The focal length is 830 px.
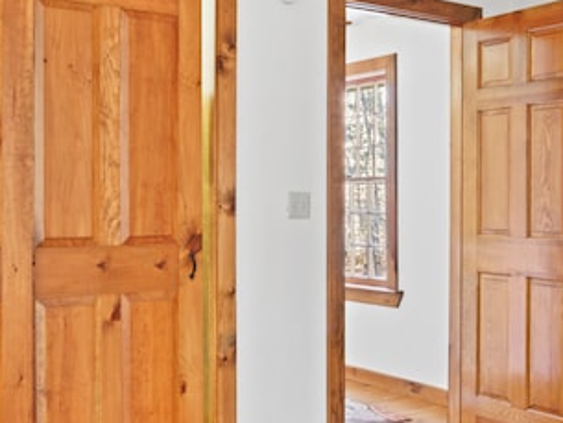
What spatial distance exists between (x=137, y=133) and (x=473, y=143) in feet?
5.63

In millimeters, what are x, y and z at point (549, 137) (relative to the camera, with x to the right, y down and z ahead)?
(1210, -334, 3683)

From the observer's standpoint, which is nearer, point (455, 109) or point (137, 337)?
point (137, 337)

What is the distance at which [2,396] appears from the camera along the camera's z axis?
299 centimetres

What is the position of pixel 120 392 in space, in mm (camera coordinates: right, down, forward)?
(-611, 693, 3239)

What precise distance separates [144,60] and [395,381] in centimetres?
283

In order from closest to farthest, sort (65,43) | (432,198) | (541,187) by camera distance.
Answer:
(65,43), (541,187), (432,198)

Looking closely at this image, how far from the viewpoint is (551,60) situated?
3669 millimetres

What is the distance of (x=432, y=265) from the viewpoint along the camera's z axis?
16.4 ft

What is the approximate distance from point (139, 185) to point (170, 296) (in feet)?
1.49

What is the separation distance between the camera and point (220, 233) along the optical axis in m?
3.40

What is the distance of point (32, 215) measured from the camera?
3.04 metres

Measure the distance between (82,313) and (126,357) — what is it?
25 cm

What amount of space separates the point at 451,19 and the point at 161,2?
60.8 inches

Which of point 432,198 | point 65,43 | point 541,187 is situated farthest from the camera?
point 432,198

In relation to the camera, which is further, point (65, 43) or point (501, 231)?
point (501, 231)

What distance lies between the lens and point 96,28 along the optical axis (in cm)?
317

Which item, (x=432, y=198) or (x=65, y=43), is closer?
(x=65, y=43)

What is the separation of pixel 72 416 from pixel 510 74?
8.03 feet

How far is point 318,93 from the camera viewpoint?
365 cm

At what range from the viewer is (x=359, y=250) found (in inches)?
224

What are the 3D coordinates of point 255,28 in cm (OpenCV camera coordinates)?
(-10, -76, 349)

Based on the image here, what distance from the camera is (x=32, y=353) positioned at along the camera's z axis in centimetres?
305
